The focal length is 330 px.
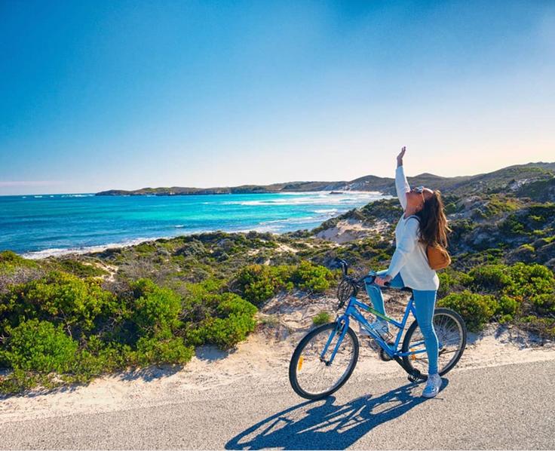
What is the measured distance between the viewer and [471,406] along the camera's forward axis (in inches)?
134

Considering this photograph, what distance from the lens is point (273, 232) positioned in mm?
36781

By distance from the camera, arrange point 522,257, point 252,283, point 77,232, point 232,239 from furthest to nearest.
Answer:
1. point 77,232
2. point 232,239
3. point 522,257
4. point 252,283

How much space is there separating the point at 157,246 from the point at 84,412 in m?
24.6

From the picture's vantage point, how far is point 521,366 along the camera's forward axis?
165 inches

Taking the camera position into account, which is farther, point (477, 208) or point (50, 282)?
point (477, 208)

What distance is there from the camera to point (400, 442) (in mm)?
2951

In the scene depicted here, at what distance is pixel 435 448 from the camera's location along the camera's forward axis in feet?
9.41

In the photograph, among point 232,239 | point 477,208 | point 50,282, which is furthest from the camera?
point 232,239

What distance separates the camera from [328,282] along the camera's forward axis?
7.04 m

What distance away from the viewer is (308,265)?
7.58m

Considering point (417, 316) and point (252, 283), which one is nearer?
point (417, 316)

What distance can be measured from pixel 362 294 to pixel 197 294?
3348 mm

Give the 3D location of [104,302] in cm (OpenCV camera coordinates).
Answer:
(-286, 126, 548)

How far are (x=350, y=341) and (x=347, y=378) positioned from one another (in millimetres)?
433

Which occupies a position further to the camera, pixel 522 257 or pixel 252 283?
pixel 522 257

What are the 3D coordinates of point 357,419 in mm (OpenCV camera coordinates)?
(791, 1930, 3295)

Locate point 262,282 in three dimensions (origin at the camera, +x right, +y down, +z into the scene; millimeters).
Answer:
(-310, 1199, 6980)

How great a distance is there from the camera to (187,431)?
10.4 feet

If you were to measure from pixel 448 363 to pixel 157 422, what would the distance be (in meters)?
3.46

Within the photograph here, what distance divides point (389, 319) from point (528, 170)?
72.4 meters

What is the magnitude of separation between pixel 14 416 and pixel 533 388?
558cm

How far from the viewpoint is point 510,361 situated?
436 centimetres
